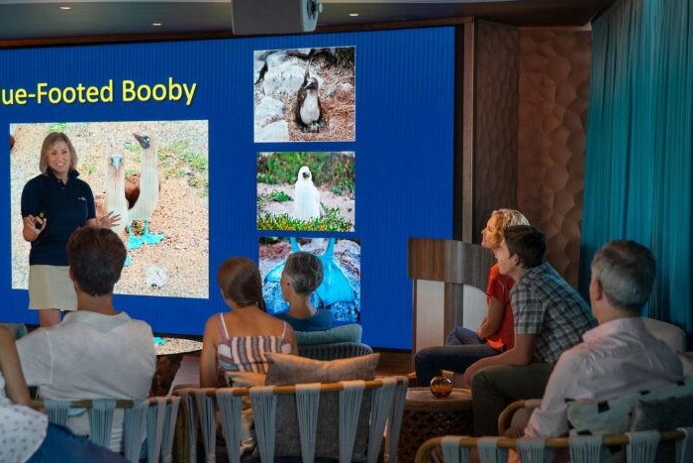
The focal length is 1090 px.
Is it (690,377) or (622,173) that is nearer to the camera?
(690,377)

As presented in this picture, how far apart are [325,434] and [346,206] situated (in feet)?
18.4

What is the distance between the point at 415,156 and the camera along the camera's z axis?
9.47 m

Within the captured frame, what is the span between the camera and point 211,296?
10158 mm

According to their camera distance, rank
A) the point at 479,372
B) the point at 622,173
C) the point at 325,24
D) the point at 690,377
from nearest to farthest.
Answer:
the point at 690,377, the point at 479,372, the point at 622,173, the point at 325,24

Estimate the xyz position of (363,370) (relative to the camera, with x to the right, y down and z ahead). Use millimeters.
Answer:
(66, 530, 4157)

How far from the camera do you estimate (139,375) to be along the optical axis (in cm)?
389

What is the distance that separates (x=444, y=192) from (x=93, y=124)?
357 cm

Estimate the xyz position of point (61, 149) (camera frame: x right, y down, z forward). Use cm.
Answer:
(-218, -63, 827)

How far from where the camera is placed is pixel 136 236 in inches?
409

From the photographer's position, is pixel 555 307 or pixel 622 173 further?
pixel 622 173

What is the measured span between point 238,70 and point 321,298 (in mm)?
2234

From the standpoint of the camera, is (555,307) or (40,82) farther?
(40,82)

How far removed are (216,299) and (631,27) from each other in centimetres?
452

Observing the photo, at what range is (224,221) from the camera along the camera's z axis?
10050 millimetres

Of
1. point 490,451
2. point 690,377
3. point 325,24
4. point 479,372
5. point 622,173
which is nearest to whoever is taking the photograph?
point 490,451

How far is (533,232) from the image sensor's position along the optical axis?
545 cm

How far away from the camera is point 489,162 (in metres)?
9.40

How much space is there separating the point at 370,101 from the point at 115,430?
607 centimetres

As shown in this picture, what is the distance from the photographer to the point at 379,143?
954 cm

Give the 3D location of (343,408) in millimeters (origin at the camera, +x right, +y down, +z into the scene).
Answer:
(-13, 659, 4035)

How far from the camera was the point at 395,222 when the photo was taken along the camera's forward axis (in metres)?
9.51

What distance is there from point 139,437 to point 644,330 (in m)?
1.75
